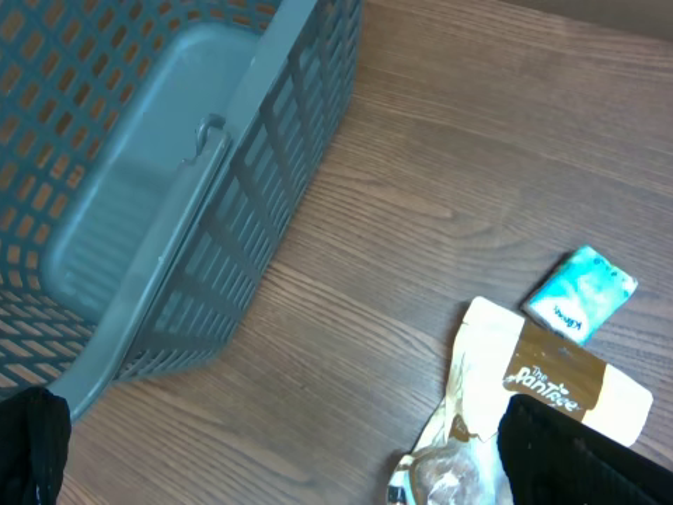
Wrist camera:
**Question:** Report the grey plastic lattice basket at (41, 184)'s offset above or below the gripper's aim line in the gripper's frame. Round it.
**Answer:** Shift 6cm down.

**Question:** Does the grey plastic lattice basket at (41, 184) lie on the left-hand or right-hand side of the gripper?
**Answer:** Confirmed: left.

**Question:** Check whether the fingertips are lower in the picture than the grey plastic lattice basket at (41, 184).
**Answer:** Yes.

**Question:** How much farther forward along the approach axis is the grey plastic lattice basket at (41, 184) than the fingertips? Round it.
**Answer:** I'd say 36cm.

